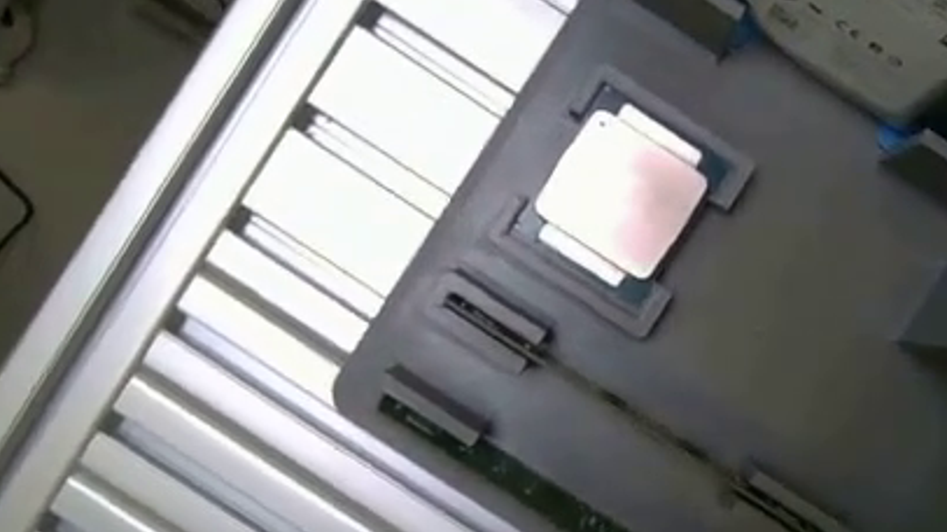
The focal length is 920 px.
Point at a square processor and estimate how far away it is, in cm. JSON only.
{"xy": [623, 199], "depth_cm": 27.7}
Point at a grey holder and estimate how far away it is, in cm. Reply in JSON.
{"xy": [831, 337], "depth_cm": 29.2}
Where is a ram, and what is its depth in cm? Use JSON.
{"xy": [577, 505], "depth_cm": 29.1}
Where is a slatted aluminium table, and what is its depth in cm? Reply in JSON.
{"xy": [316, 241], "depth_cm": 29.9}
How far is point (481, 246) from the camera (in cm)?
29.1
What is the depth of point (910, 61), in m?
0.239
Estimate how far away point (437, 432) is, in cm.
27.3
